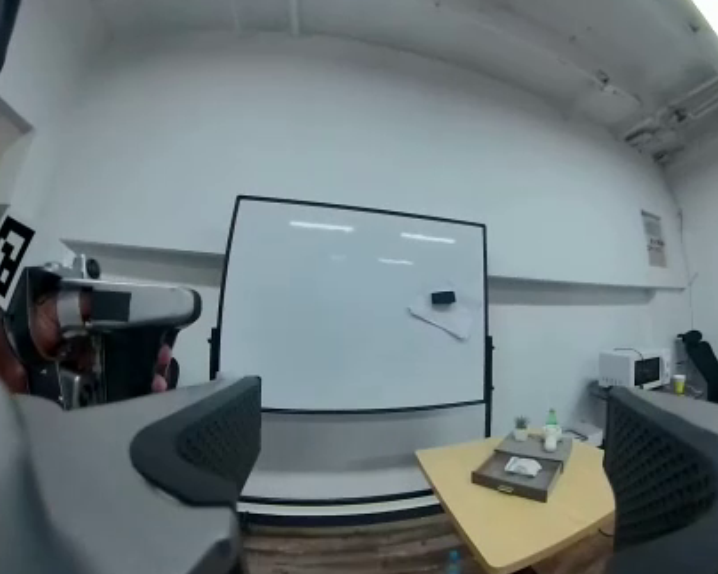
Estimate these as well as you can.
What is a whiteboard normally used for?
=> It is used for writing and drawing with erasable markers.
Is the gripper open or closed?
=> The gripper is open.
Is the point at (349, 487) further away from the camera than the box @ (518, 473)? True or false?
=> true
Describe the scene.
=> A room with white walls is seen from between two grey and black gripper jaws. A large framed board stands against the far wall, with a light wooden table in front of it on the right. A white appliance and part of a black chair are at the far right, and a hand holds a device on the left.
